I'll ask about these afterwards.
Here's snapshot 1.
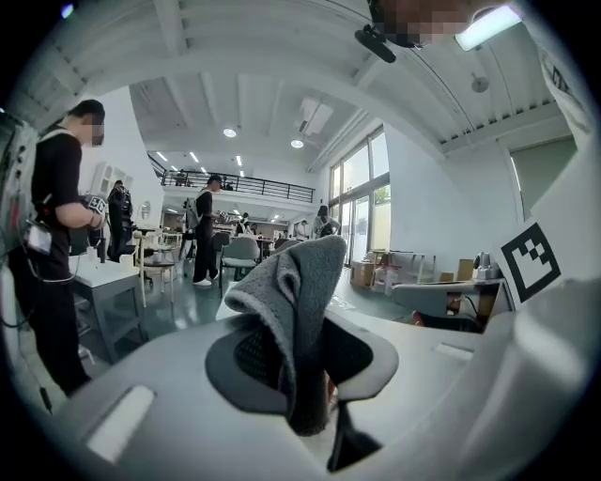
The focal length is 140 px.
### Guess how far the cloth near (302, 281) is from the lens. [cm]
8.7

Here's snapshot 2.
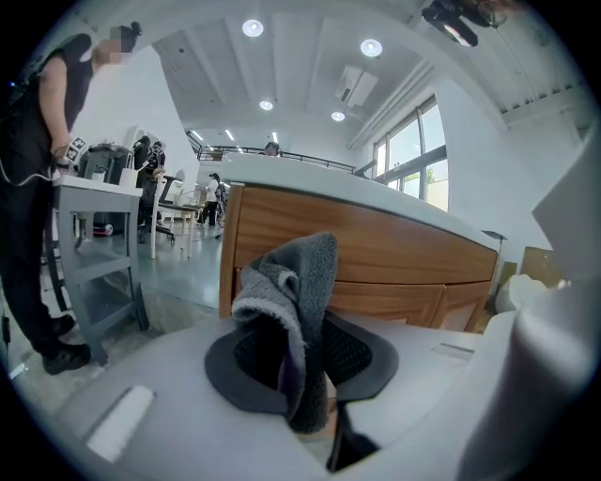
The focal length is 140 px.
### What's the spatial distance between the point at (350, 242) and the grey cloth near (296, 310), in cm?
7.6

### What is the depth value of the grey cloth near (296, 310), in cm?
8.5

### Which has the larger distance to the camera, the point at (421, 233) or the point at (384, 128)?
point at (384, 128)

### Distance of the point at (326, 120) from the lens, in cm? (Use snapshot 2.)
479.4

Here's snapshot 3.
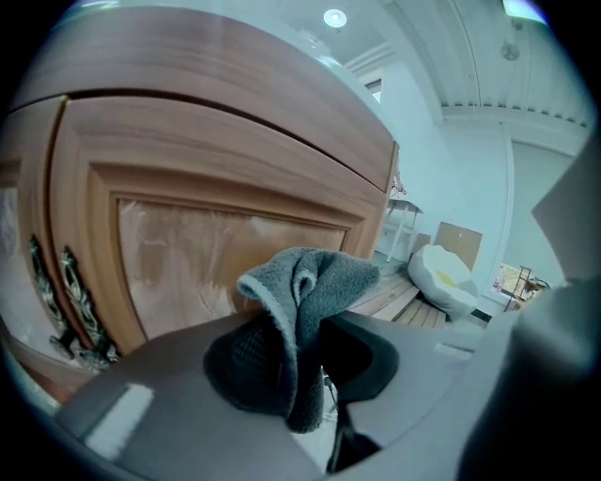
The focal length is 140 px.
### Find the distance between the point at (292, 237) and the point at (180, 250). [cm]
7.4

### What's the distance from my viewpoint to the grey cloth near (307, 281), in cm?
8.7

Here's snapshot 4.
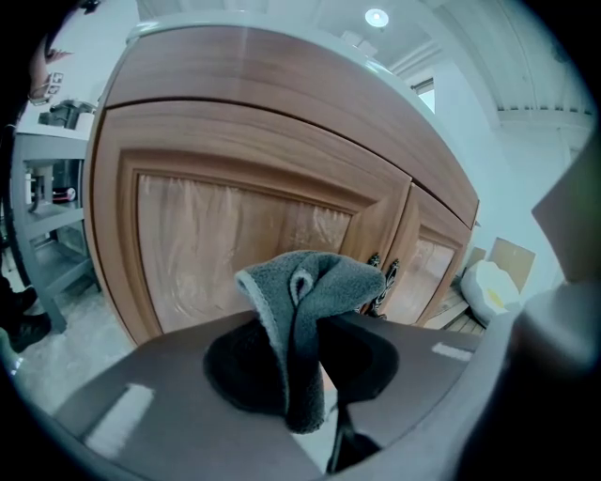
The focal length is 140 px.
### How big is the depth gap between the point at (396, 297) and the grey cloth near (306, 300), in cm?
9.3

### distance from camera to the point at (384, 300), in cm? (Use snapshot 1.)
193.9

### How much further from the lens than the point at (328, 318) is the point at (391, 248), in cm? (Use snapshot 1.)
272.6

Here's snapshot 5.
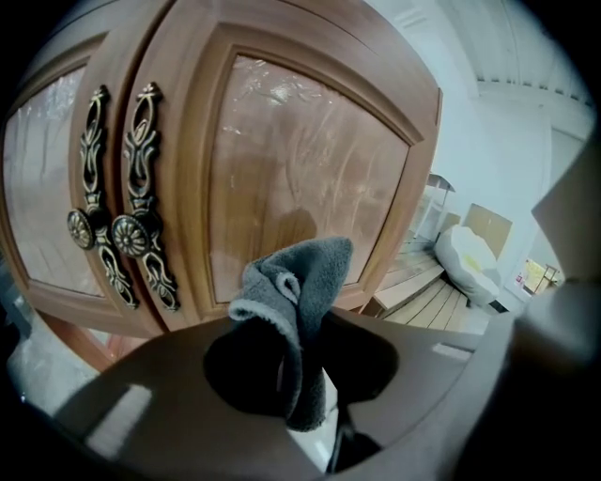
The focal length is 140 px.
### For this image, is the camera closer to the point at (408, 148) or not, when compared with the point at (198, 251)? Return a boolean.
false

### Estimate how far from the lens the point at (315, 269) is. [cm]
8.7

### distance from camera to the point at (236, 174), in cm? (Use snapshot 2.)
10.6

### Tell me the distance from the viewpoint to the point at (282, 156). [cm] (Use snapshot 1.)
585.4

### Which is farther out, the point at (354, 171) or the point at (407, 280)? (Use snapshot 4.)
point at (407, 280)

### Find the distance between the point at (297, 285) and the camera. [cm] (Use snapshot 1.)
8.5

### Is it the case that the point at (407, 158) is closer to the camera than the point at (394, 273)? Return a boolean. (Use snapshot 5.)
true

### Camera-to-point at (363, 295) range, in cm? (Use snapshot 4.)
7.9

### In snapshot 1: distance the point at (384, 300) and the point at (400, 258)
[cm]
94.8

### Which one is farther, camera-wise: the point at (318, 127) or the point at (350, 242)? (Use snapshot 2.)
point at (318, 127)

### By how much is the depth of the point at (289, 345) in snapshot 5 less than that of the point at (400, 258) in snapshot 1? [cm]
229.5

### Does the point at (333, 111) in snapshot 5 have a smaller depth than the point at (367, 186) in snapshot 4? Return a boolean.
true

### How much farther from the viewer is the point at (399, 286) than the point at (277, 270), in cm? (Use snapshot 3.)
102.2

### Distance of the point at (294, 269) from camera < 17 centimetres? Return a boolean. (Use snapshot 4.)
true

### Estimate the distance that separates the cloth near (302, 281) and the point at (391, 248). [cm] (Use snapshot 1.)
340.0

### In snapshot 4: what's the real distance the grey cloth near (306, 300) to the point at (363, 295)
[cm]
3.5

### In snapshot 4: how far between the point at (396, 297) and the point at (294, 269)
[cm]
17.7

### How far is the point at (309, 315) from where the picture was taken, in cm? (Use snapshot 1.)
8.2

